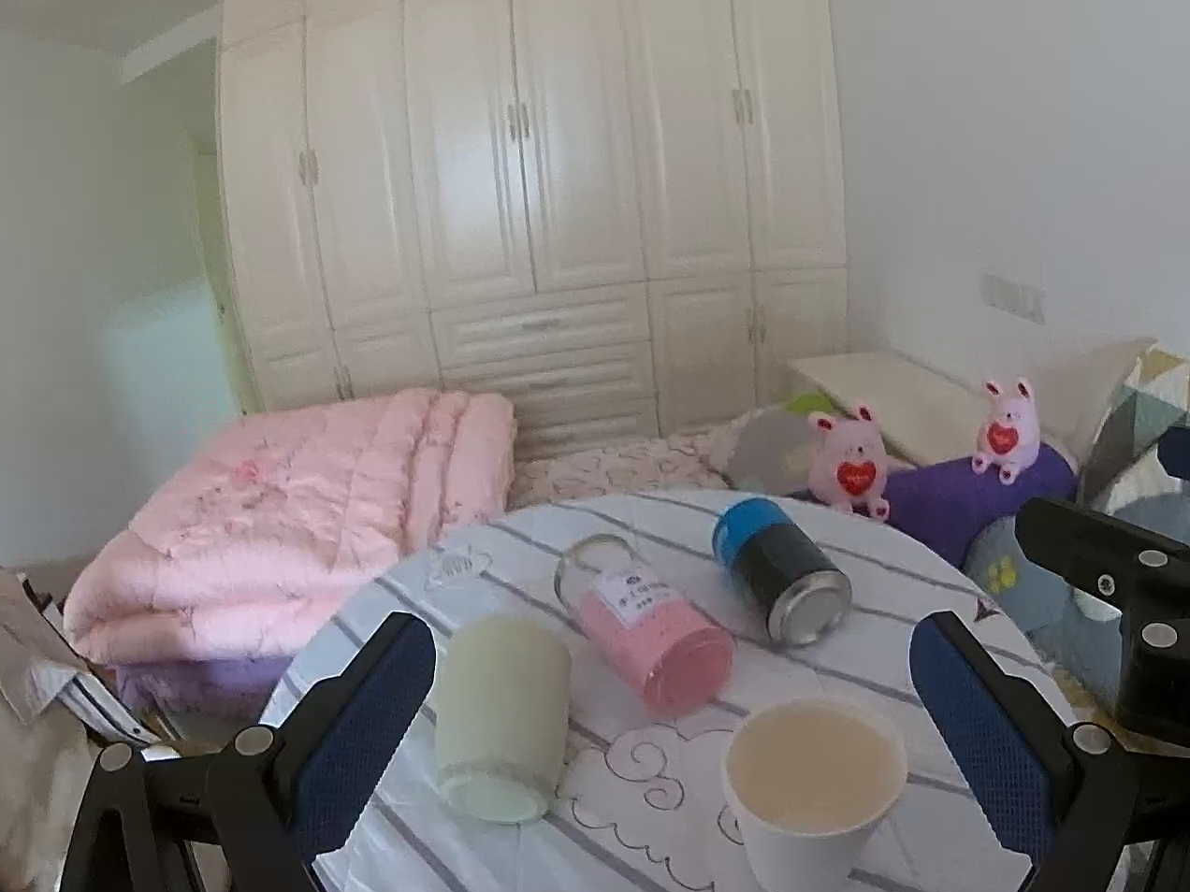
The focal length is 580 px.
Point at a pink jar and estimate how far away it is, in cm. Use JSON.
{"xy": [673, 655], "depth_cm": 30.7}
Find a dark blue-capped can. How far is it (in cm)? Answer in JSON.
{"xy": [772, 559], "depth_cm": 38.0}
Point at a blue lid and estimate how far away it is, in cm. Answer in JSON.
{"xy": [746, 516], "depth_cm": 42.8}
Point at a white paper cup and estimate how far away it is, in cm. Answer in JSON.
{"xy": [813, 769], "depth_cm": 20.0}
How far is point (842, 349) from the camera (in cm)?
221.3
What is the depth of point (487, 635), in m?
0.303
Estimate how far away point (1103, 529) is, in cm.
10.3
